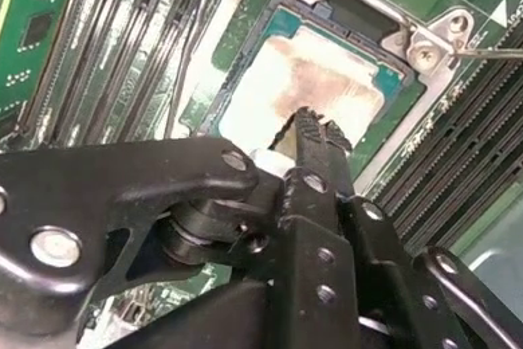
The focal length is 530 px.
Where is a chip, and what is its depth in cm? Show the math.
Pixel: (40, 23)
Edges: (31, 46), (43, 12)
Span in the image = sqrt((43 - 31)^2 + (46 - 12)^2) = 36 px
True span: about 1.0 cm
Depth = focal length * true span / span in the image = 530 * 1.0 / 36 = 14.7 cm
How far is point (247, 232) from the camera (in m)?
0.111
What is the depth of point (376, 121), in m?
0.177
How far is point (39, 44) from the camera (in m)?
0.152
